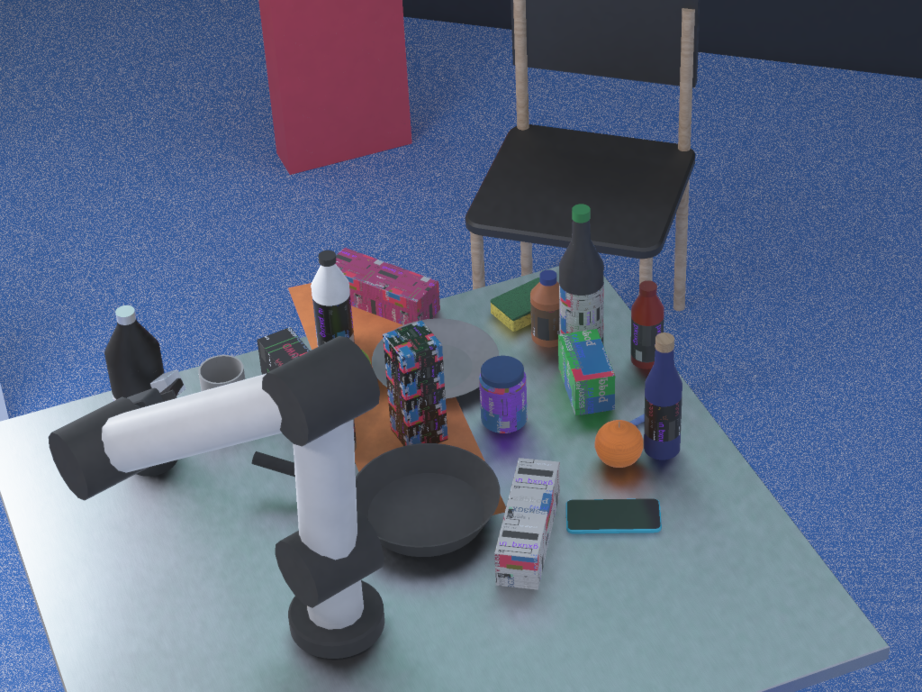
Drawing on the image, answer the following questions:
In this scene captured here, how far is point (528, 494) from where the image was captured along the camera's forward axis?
320.0 cm

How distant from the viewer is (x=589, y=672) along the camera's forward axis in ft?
9.849

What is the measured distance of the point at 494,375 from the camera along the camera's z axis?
11.021 feet

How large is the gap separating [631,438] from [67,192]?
8.428ft

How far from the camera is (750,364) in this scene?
187.67 inches

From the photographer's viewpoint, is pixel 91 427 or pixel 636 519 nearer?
pixel 91 427

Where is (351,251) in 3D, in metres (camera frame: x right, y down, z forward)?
(-0.199, -0.171, 3.720)

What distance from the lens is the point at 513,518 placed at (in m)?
3.160

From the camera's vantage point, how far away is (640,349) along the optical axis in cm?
350.7

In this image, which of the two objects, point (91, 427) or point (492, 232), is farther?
point (492, 232)

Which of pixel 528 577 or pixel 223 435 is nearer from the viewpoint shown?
pixel 223 435

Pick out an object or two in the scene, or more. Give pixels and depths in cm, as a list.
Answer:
- bottle [331,301]: 350.0 cm
- jar [503,395]: 335.7 cm

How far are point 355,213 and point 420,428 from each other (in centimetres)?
201.0

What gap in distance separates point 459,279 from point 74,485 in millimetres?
2201

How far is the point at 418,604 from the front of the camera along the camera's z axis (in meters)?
3.123

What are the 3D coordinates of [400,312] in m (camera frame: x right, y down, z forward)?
(-0.108, -0.060, 3.637)

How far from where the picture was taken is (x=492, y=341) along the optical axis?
3569 millimetres

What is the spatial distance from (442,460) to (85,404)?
2.124 ft
